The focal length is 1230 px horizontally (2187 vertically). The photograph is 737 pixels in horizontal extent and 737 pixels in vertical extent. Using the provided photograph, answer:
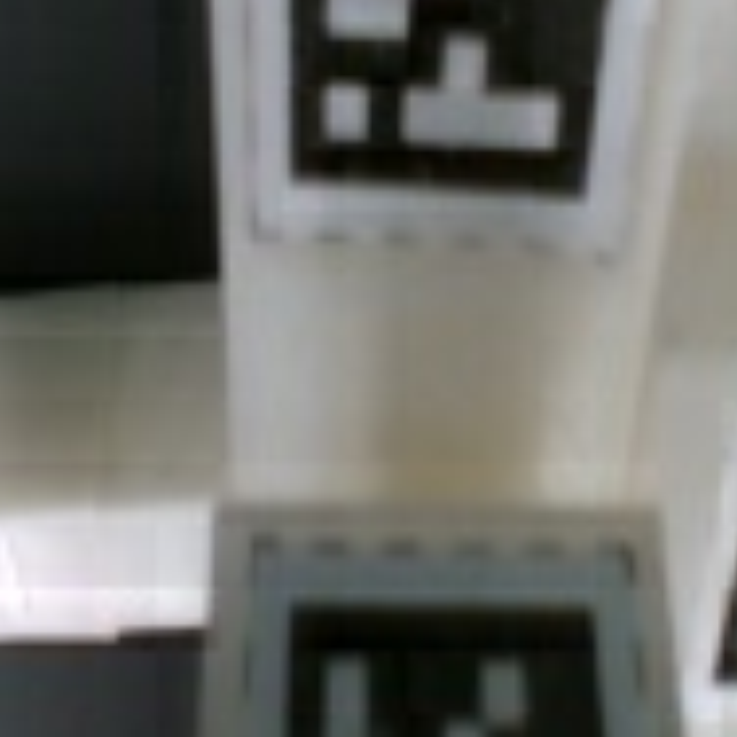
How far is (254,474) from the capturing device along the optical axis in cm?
8.2

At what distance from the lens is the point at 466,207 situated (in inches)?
3.33

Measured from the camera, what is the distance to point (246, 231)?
0.09 metres

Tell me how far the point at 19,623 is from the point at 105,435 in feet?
0.10

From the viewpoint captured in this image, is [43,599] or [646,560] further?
[43,599]

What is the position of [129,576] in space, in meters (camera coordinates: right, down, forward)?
(-0.044, 0.022, 0.229)

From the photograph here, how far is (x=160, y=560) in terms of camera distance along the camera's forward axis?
0.745 feet

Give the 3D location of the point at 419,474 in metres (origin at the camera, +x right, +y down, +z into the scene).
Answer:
(0.003, 0.004, 0.084)

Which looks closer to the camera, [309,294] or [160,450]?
[309,294]

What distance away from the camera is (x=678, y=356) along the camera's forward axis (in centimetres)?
9.1

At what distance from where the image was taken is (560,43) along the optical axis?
7.8 cm

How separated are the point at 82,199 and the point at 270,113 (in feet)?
0.50

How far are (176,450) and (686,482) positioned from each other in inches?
5.50

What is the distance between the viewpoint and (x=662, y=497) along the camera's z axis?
9.8cm

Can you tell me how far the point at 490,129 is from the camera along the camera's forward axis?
8.2 centimetres

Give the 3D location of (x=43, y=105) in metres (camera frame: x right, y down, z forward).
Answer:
(-0.057, -0.026, 0.217)

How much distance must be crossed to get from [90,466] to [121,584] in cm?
1.5

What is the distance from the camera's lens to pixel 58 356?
9.14 inches

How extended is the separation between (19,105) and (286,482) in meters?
0.15

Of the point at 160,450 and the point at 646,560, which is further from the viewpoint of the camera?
the point at 160,450
